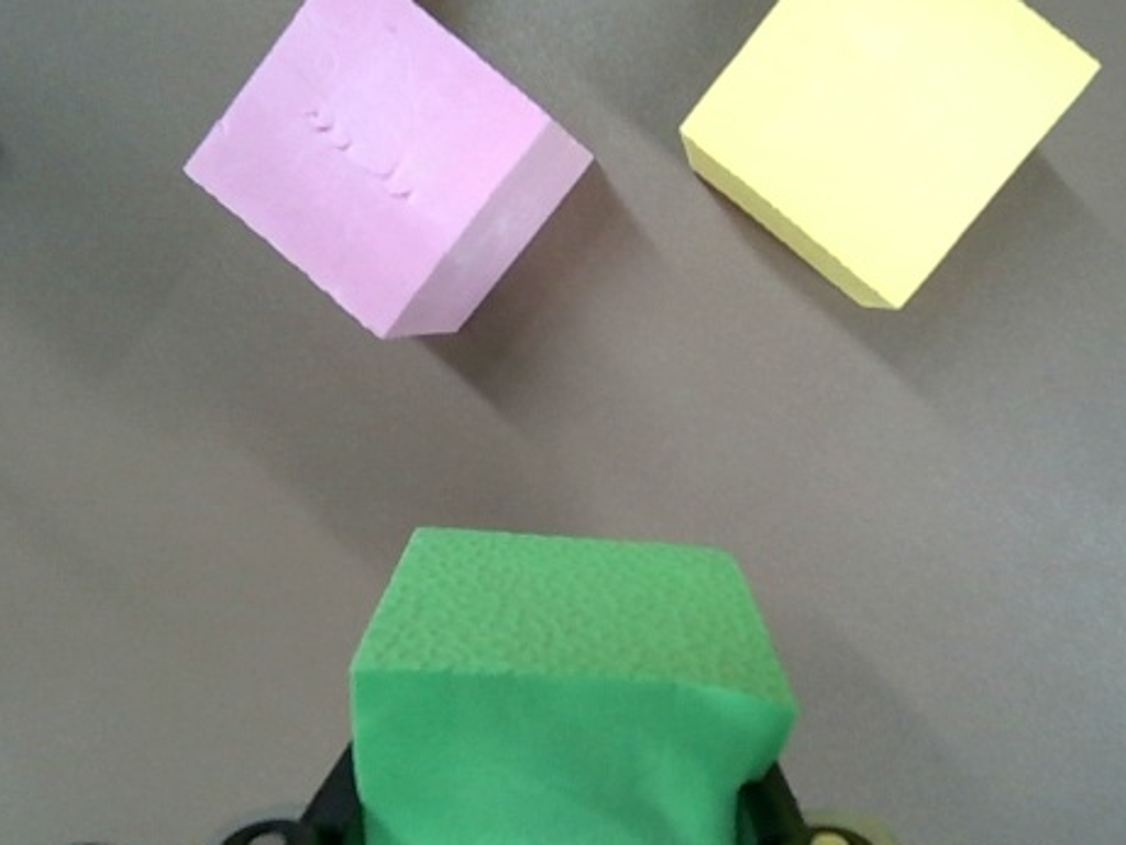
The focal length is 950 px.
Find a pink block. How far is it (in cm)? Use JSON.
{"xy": [374, 147], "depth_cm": 21.0}
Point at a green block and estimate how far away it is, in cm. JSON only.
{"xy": [570, 702], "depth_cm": 12.5}
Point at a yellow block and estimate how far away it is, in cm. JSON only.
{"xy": [895, 86], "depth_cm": 19.4}
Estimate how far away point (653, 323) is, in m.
0.27
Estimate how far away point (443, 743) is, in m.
0.13
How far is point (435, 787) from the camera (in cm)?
12.7
